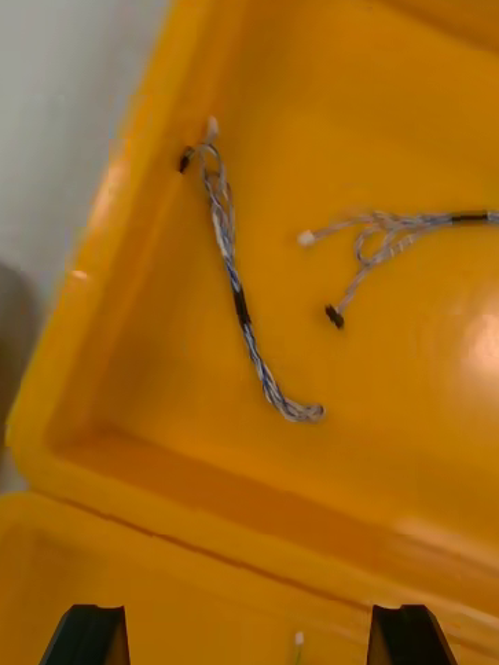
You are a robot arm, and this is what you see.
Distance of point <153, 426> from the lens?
28.9cm.
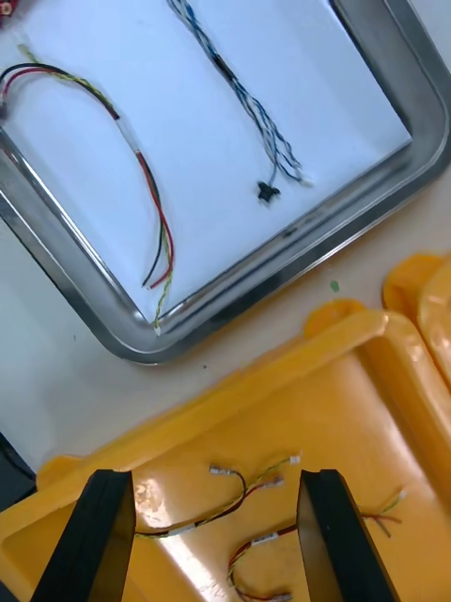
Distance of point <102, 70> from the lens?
23.3cm.
